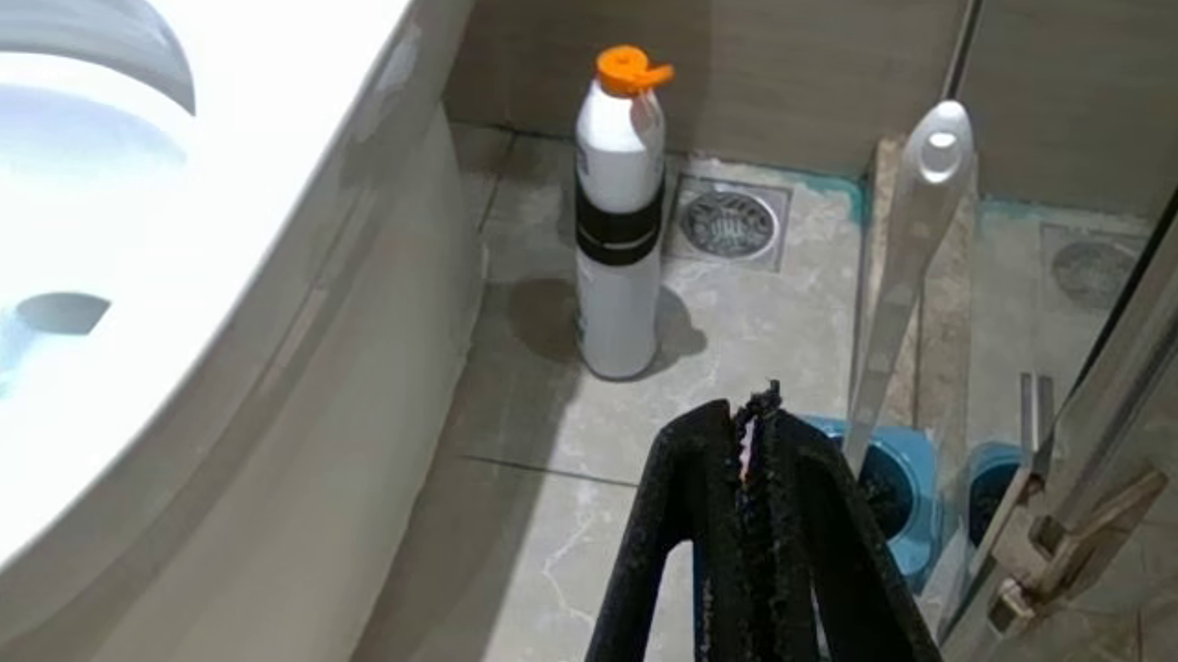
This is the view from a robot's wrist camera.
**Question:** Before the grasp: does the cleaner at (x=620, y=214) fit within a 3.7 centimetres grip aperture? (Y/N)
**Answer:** N

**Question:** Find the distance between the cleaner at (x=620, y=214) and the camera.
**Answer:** 78.9 centimetres

